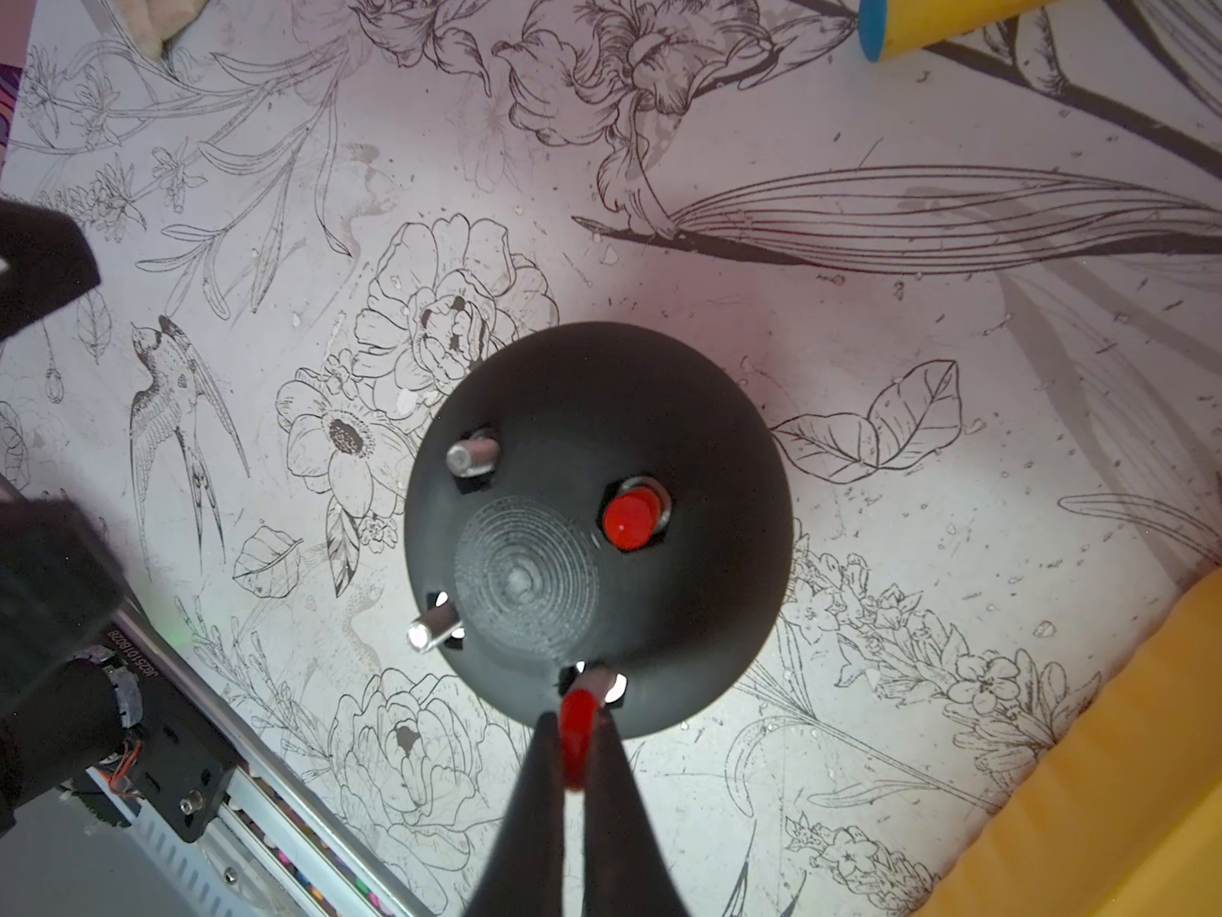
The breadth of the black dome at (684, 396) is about 10.1 cm.
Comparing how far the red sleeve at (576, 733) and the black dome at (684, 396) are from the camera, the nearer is the red sleeve.
